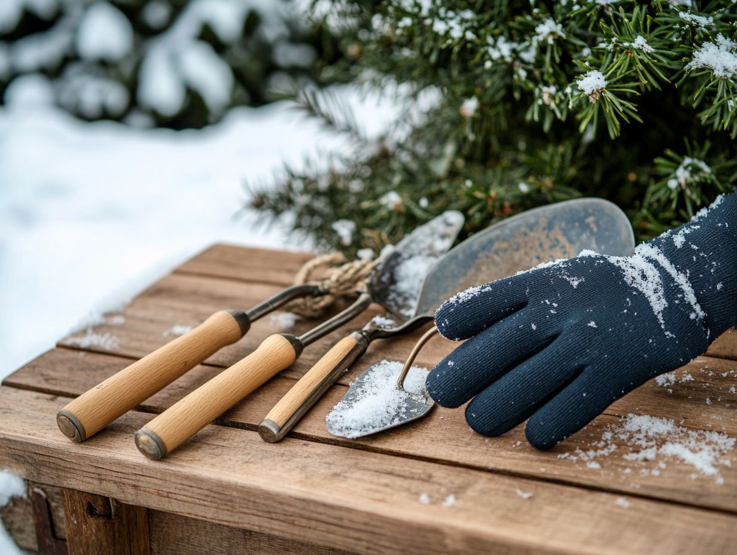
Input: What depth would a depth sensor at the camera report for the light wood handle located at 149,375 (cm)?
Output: approx. 46.9 centimetres
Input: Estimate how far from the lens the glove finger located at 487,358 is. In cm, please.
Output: approx. 44.2 centimetres
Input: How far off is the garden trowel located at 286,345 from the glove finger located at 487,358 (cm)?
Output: approx. 11.5 centimetres
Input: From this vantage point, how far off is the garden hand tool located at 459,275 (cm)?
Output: approx. 56.4 centimetres
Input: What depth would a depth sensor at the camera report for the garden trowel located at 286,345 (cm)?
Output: approx. 49.8 centimetres
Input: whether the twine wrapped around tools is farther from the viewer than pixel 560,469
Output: yes
